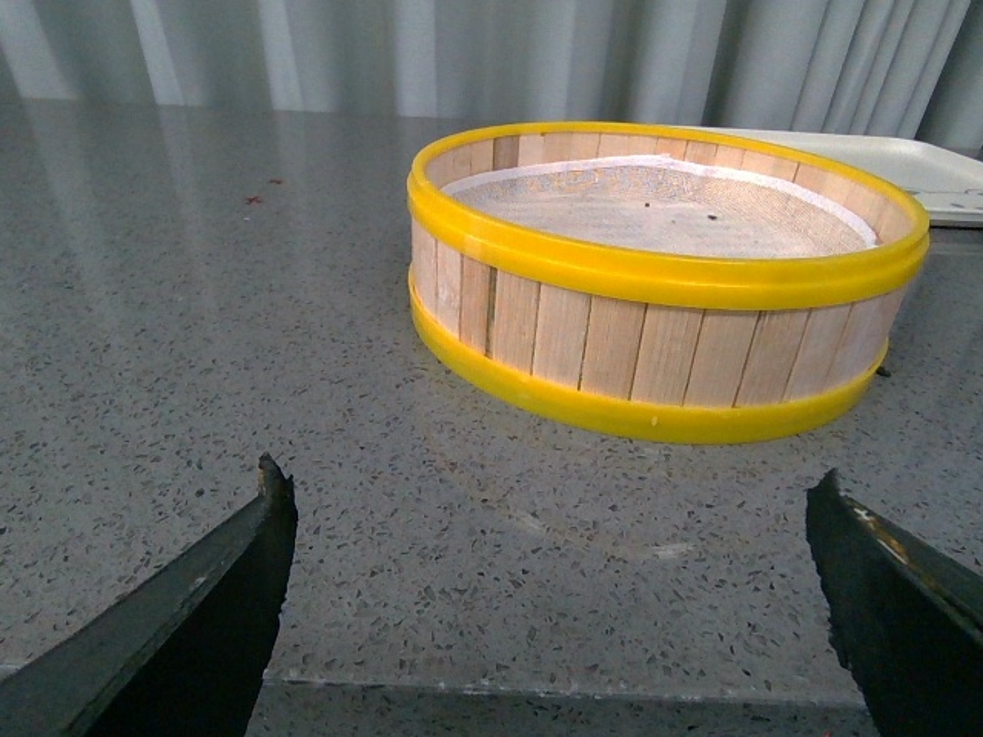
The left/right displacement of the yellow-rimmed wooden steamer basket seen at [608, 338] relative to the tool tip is 29 mm to the right.
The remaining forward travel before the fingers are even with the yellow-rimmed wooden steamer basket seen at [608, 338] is 101 mm.
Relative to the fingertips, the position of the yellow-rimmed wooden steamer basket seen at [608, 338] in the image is higher.
